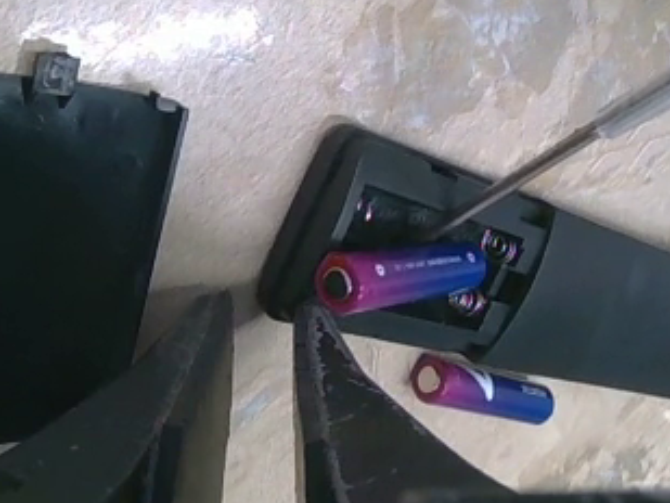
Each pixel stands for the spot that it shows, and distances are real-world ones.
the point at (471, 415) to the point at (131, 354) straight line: 100 mm
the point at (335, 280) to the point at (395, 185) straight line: 20 mm
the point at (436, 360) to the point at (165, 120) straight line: 89 mm
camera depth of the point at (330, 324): 132 mm
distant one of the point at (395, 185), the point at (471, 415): the point at (471, 415)
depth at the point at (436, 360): 187 mm
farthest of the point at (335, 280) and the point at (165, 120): the point at (335, 280)
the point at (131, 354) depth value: 138 mm
